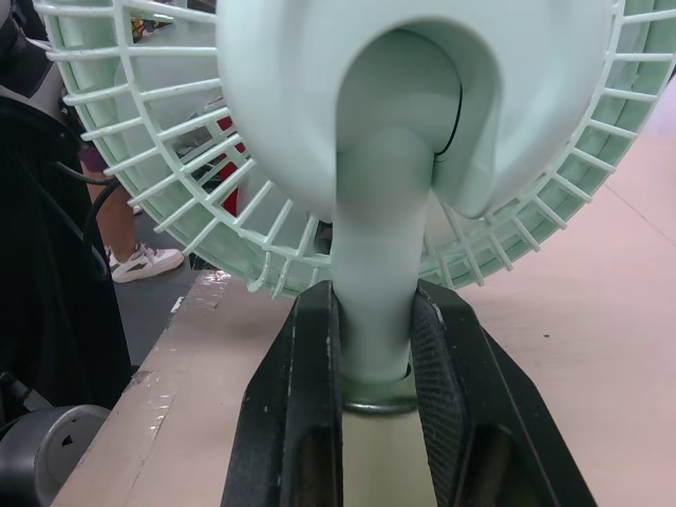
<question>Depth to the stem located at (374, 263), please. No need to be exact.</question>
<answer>8 cm</answer>
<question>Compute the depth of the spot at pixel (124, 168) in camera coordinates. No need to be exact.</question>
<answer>9 cm</answer>
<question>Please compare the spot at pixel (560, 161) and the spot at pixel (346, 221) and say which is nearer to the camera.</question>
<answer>the spot at pixel (346, 221)</answer>
